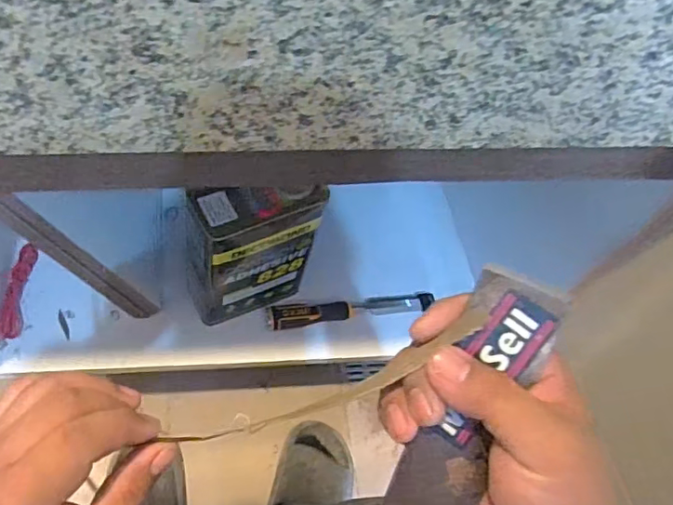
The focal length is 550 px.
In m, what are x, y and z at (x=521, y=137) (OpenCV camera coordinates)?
(0.128, -0.083, 0.421)

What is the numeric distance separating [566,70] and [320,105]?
155 millimetres

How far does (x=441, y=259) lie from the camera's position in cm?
90.9

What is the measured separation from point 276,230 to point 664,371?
439 millimetres

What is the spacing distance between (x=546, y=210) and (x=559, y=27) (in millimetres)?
451

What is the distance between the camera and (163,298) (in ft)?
2.64

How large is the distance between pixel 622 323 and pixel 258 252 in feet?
1.39

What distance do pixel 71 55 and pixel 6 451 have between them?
0.21 meters

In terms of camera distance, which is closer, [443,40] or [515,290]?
[515,290]

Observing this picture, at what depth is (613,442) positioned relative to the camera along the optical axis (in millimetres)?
696

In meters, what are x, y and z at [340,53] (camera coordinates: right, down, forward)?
(0.000, -0.116, 0.326)

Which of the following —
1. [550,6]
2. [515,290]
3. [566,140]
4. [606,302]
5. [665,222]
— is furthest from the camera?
[606,302]

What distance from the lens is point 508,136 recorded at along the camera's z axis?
41.9cm

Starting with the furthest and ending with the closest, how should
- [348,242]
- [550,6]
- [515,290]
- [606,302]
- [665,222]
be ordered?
1. [348,242]
2. [606,302]
3. [665,222]
4. [550,6]
5. [515,290]

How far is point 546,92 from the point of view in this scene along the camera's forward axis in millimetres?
388

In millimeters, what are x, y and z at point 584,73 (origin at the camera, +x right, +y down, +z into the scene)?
(152, -114, 379)

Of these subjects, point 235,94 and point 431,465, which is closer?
point 431,465

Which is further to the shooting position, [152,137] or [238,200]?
[238,200]

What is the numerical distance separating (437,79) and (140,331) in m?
0.60

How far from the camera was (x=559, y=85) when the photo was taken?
0.39 metres

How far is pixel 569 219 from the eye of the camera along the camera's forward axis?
73.9 centimetres

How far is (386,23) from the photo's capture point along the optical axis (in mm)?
316

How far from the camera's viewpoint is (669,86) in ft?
1.33
